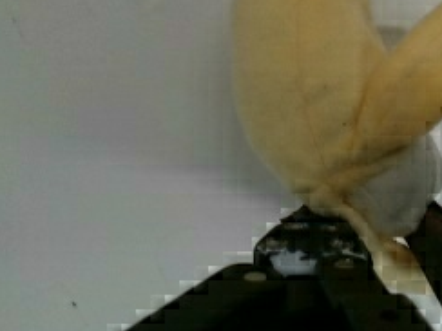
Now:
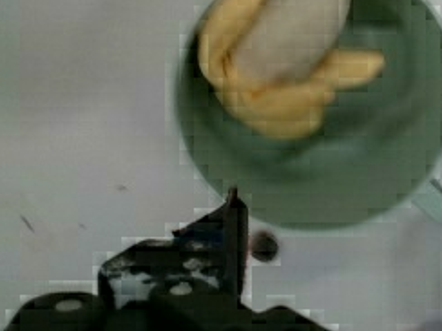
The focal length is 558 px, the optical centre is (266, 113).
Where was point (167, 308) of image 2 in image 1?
on the gripper
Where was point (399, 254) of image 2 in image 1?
out of view
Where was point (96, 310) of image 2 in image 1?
on the gripper
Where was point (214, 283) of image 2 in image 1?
on the gripper
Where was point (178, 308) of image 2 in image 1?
on the gripper
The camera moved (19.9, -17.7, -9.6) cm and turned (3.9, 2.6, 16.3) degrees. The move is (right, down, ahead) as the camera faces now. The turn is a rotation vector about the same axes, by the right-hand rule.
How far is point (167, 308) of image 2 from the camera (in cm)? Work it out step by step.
Same point in image 1: it moves with the camera, so can't triangulate
Depth by eye ≈ 9.7 cm
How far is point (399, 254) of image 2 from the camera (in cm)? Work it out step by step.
Same point in image 1: out of view, so can't triangulate
Depth by eye ≈ 32.8 cm
